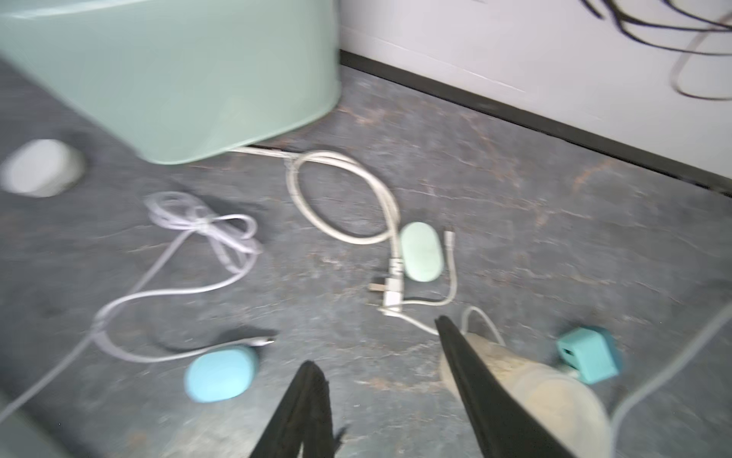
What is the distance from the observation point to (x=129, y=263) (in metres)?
0.246

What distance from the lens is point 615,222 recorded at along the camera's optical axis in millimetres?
359

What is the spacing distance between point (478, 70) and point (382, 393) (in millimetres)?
371

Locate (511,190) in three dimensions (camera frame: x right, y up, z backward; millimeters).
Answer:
(215, 49, -370)

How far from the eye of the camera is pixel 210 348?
249 millimetres

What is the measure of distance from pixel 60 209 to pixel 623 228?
66.3cm

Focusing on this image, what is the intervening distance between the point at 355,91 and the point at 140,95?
0.244 m

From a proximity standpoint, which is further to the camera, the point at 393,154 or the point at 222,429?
the point at 393,154

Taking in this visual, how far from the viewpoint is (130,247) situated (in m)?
0.249

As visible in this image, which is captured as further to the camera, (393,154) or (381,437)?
(393,154)

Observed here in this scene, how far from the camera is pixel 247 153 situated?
0.988 feet

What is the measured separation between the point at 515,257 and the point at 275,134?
36.0 cm

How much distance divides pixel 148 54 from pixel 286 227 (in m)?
0.173

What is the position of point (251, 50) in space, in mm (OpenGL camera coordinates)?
(-96, 141, -220)

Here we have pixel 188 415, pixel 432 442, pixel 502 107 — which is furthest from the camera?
pixel 502 107

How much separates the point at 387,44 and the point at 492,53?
13.0 centimetres

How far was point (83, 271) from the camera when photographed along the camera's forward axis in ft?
0.770

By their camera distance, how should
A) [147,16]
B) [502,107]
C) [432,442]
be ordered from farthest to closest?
[502,107] > [432,442] > [147,16]

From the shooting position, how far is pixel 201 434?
0.763 feet

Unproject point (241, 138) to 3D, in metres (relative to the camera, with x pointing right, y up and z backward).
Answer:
(-0.138, 0.094, -0.293)

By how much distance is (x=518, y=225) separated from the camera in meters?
0.373

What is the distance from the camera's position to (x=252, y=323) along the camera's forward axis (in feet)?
0.865

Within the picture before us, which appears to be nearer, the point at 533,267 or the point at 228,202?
the point at 228,202
